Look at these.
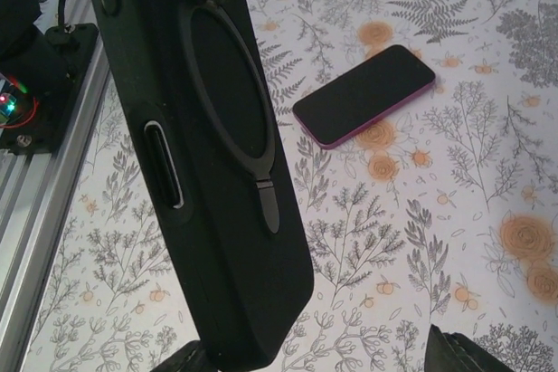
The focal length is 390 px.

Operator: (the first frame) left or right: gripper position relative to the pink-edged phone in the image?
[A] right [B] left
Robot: B
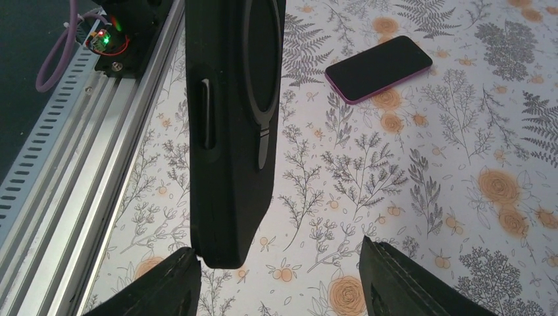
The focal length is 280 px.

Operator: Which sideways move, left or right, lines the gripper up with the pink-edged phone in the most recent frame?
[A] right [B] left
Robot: A
